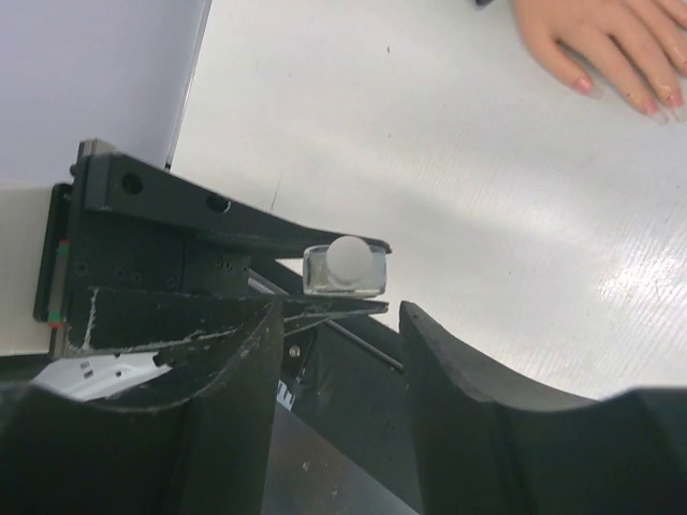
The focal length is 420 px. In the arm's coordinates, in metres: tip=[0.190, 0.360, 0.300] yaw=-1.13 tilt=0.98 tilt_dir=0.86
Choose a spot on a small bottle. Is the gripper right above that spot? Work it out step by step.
Small bottle: at (347, 267)
Going straight down, the gripper lands at: (499, 275)
Offset right in the image ≈ 0.004 m
Offset up in the image ≈ 0.016 m
Image right, in the arm's axes = (cos(yaw), sin(yaw)) = (cos(-1.13), sin(-1.13)) = (0.427, -0.904)
Image up, in the arm's axes = (-sin(yaw), cos(yaw)) = (0.904, 0.427)
Move = offset right × image right + offset up × image up = 0.004 × (0.427, -0.904) + 0.016 × (0.904, 0.427) = (0.016, 0.003) m
Target = tip + move = (0.190, 0.360) + (0.016, 0.003) = (0.206, 0.363) m
Length of the move = √(0.016² + 0.003²) = 0.016 m
Lined up (within 0.02 m)? 0.016 < 0.02, so yes
